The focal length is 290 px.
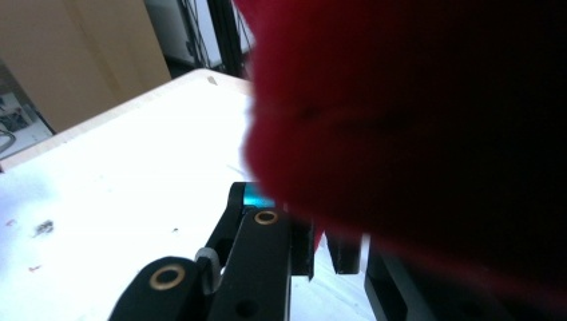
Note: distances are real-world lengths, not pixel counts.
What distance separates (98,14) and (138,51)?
0.253 m

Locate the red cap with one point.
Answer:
(428,121)

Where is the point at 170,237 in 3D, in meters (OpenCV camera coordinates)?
(-0.113, 0.076, 0.291)

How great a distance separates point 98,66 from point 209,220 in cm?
166.1

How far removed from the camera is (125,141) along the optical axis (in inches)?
17.57

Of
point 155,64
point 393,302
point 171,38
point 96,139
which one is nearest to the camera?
point 393,302

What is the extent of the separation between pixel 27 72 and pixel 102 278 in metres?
1.647

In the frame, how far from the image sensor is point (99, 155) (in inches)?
16.63

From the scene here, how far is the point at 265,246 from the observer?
6.5 centimetres

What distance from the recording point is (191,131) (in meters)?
0.444

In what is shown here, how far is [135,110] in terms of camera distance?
20.83 inches

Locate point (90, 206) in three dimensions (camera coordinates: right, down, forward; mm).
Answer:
(-227, 53, 340)

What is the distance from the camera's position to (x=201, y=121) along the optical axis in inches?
18.30

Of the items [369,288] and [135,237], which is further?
[135,237]

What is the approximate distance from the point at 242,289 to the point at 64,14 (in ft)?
6.025

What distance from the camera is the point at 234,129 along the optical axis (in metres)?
0.434

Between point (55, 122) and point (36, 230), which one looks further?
point (55, 122)

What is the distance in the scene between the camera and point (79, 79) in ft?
5.022
